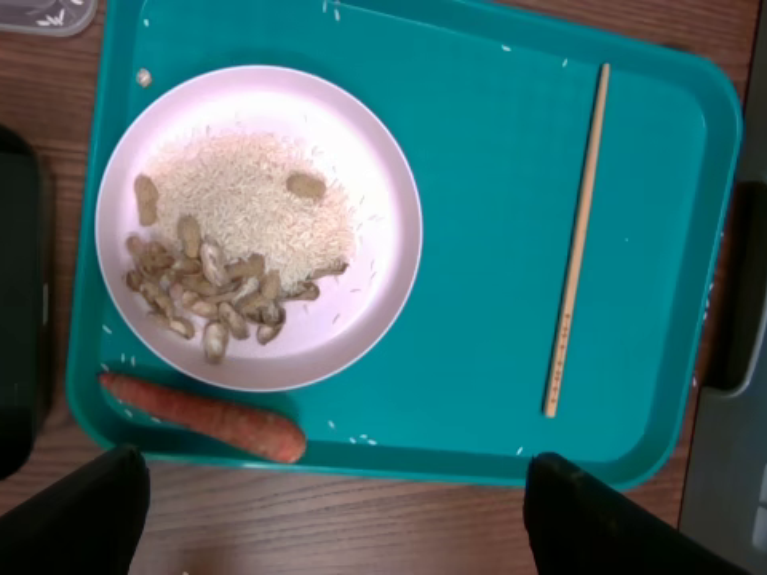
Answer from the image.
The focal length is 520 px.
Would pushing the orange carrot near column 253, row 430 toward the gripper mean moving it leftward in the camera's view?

no

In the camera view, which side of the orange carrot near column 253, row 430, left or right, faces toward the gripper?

right

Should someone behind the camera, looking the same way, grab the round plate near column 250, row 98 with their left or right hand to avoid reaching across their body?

left

